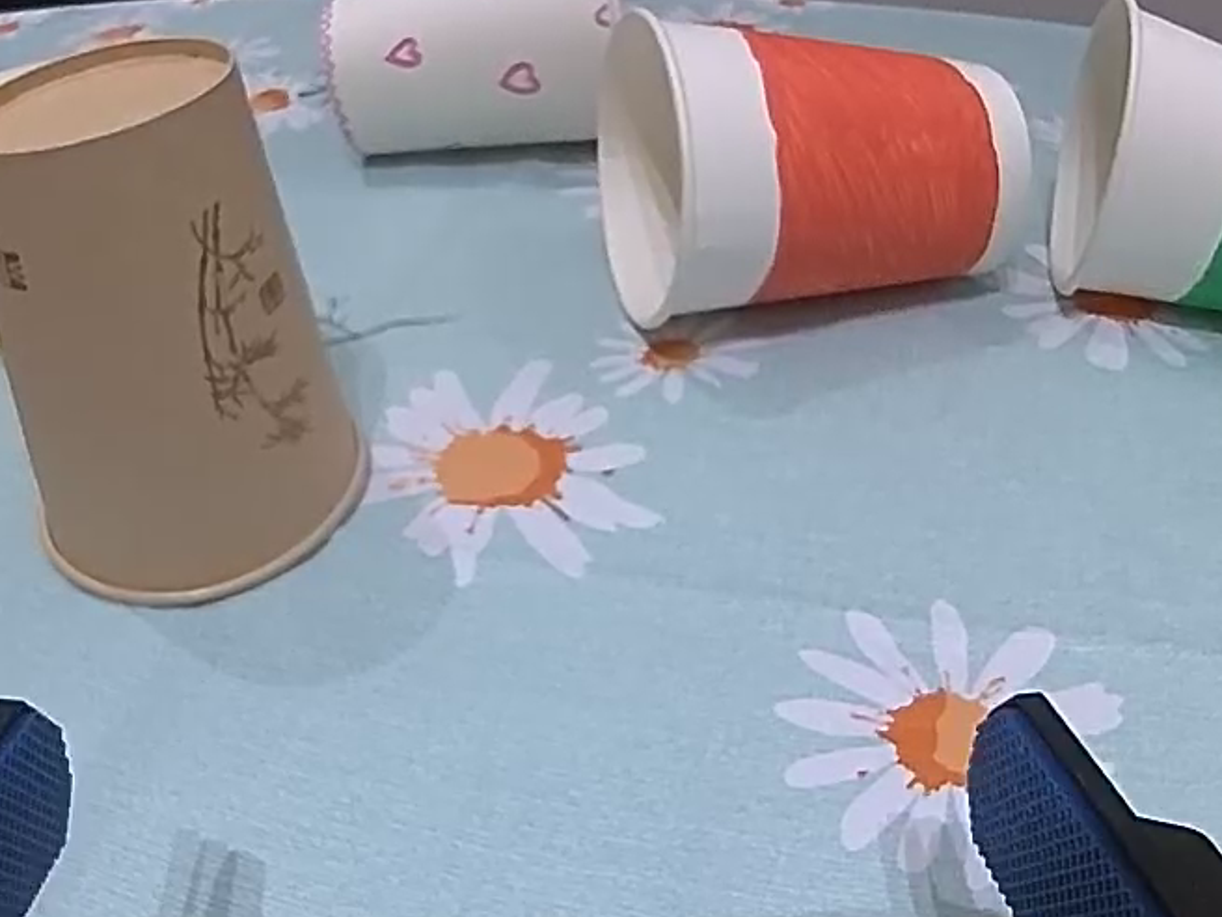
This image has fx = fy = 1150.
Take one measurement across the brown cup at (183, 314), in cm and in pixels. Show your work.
Real size ≈ 5.6 cm
Edge pixels: (6, 374), (303, 275)
Size in the image = √((303 - 6)² + (374 - 275)²) = 313 px
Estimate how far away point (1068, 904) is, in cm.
8.5
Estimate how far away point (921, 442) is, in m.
0.222
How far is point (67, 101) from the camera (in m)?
0.181
